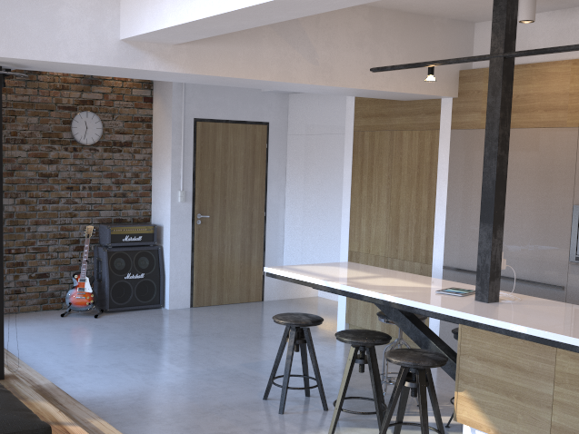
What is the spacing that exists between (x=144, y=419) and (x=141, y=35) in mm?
2426

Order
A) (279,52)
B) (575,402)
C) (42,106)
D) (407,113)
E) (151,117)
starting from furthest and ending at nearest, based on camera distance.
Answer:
(151,117), (42,106), (407,113), (279,52), (575,402)

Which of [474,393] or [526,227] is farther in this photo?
[526,227]

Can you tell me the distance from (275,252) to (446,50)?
378 cm

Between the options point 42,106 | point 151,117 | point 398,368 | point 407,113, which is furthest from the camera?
point 151,117

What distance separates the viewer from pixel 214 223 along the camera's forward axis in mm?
9140

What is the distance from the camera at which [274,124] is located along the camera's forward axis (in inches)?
376

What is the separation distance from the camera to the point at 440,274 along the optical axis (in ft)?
22.9

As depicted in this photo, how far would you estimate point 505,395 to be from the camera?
4229 millimetres

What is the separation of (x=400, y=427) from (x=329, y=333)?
317 centimetres

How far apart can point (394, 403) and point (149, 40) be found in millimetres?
2644

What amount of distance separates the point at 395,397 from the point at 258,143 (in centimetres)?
528

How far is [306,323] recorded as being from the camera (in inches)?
213

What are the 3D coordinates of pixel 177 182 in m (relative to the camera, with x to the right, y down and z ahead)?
(-1.23, -0.38, 8.84)

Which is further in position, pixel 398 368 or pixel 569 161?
pixel 398 368

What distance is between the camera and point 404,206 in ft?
24.0

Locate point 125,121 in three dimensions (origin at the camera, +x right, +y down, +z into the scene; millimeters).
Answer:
(-1818, -1065, 8910)

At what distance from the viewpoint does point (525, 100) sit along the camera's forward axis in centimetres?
625

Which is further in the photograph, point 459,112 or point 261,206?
point 261,206

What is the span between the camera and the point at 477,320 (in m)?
4.36

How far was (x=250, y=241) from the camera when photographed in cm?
945

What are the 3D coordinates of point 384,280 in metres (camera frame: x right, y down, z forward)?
(0.65, 0.43, 5.54)

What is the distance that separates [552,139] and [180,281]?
445 centimetres
